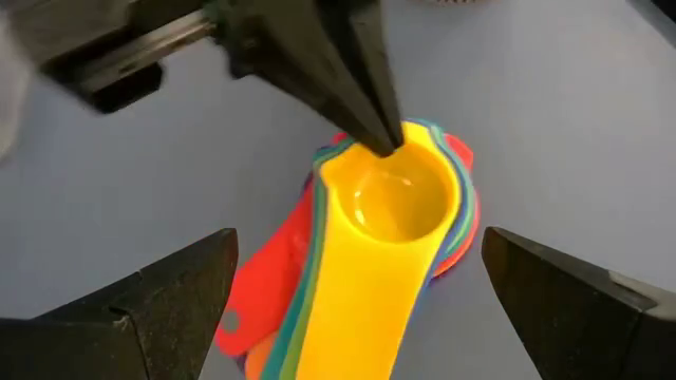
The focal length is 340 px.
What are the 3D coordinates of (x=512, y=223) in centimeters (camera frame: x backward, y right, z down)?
(-19.8, 10.2, 1.8)

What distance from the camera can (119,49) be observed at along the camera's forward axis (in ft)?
0.360

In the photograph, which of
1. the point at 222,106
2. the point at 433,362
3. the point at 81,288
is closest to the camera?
the point at 433,362

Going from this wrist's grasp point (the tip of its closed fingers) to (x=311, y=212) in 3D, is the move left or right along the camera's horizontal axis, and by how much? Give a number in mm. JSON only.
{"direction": "left", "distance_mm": 21}

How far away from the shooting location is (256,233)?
21.2cm

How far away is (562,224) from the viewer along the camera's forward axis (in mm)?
194

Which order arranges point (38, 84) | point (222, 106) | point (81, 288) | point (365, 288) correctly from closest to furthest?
point (365, 288) < point (81, 288) < point (222, 106) < point (38, 84)

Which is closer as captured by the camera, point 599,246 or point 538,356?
point 538,356

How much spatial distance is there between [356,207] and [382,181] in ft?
0.055

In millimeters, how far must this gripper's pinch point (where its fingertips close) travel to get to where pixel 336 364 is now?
45

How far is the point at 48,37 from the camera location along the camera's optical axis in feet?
0.280

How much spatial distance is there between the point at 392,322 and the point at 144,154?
0.217m

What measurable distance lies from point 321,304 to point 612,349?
84 mm

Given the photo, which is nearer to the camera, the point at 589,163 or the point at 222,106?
the point at 589,163

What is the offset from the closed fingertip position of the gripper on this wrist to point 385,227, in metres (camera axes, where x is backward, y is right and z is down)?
(-0.034, 0.010, -0.004)

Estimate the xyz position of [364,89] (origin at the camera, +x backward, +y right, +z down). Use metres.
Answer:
(-0.133, 0.011, -0.040)

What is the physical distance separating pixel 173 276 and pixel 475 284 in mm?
159

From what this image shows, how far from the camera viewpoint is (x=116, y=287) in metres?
0.068

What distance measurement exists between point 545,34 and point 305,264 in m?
0.259

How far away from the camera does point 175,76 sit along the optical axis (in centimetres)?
28.4

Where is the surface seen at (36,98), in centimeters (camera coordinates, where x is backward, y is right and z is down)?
(-29.2, -25.4, -8.0)

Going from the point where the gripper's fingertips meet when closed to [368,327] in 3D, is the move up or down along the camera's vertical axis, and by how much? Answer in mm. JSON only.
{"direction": "down", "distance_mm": 29}

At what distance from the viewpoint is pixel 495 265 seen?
102 mm

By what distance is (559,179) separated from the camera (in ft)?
0.676

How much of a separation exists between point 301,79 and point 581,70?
220 mm

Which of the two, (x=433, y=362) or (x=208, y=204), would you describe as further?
(x=208, y=204)

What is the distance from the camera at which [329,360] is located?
0.122m
